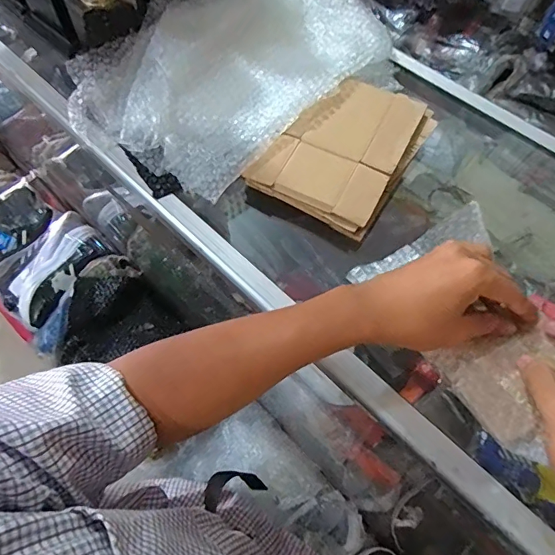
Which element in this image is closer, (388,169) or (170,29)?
(388,169)

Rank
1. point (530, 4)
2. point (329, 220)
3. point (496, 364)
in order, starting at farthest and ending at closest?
point (530, 4) → point (329, 220) → point (496, 364)

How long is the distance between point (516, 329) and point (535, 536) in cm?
17.9

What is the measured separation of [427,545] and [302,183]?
936 millimetres

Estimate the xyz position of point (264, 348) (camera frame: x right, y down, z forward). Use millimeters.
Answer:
(-12, 59, 384)

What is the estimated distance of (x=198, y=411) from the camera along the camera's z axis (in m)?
0.38

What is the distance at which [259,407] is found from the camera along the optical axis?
1095mm

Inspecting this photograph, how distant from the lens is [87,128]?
1.986 ft

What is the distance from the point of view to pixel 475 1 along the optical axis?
186.1cm

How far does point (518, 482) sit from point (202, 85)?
0.57 m

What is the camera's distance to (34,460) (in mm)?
294

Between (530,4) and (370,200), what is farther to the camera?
(530,4)

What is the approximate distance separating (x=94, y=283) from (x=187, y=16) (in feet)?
2.11

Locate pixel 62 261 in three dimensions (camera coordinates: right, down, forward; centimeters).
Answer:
(-54.0, -4.0, 111.1)

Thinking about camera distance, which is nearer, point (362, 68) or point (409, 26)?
point (362, 68)

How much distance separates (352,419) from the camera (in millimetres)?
1073

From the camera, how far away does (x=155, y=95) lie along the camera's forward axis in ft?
1.91

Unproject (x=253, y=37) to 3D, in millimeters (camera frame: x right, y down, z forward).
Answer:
(-36, -353, 657)

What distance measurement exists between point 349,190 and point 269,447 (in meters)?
0.70

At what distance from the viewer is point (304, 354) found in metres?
0.39

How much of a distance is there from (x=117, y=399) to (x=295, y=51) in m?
0.53

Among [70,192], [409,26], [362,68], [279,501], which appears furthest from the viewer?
[409,26]

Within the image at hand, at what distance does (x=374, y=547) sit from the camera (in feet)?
3.44
